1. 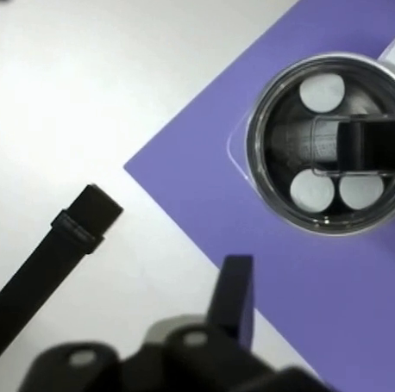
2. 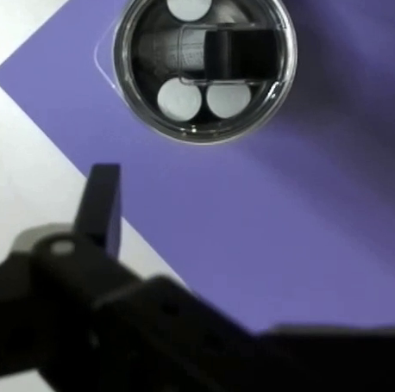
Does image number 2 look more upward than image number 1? no
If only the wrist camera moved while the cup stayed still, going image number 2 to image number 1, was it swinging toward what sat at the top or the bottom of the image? the top
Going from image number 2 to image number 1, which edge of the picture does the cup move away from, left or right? left
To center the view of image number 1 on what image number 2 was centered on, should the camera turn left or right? right
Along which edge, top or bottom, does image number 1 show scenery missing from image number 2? top
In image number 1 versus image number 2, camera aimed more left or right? left
